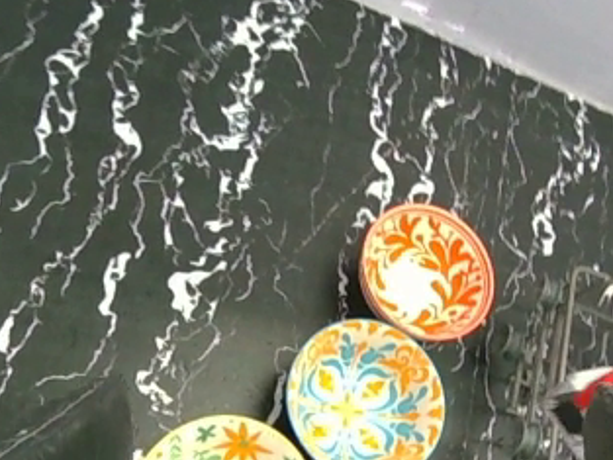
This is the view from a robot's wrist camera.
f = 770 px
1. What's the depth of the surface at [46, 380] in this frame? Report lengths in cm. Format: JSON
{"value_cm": 54}
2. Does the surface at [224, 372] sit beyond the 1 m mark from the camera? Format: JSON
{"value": false}
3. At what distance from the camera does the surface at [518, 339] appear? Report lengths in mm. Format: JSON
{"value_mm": 665}
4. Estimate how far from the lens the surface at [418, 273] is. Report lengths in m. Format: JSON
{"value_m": 0.65}
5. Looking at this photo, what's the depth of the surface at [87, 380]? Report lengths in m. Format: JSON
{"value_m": 0.55}
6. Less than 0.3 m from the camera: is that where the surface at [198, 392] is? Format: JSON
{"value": false}
